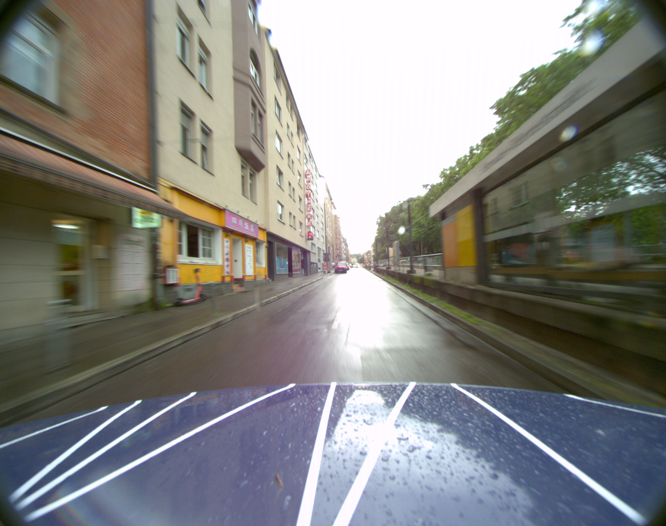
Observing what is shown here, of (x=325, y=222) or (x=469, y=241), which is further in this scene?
(x=325, y=222)

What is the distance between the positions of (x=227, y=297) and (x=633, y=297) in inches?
453

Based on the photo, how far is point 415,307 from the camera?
30.6 ft

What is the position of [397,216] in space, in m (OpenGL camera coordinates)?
(21.49, 16.66, -79.24)

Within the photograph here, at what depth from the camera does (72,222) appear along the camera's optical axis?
540cm

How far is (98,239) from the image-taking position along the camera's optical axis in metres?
5.76

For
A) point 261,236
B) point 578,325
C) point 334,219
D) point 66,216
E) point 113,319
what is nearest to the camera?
point 578,325

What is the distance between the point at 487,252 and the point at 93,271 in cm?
946

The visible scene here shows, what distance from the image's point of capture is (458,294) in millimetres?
6488

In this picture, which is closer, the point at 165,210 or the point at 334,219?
the point at 165,210

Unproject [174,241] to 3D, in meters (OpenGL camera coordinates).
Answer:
(-5.25, 0.78, -7.70)

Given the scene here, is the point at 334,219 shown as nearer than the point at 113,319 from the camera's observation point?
No

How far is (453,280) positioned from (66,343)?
929 centimetres

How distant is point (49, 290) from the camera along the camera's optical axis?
4585 mm

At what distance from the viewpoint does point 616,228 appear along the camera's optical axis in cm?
265

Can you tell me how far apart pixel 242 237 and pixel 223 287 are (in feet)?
10.1

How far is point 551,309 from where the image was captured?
3.62 m

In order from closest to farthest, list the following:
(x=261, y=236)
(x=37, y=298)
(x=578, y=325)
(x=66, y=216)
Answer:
(x=578, y=325) → (x=37, y=298) → (x=66, y=216) → (x=261, y=236)

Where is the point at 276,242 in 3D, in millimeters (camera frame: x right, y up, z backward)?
(-4390, 1765, -17684)

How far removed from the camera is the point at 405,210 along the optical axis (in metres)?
76.3

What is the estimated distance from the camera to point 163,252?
7.26 meters

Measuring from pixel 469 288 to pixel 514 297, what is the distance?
43.6 inches

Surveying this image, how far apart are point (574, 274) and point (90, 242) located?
32.5ft
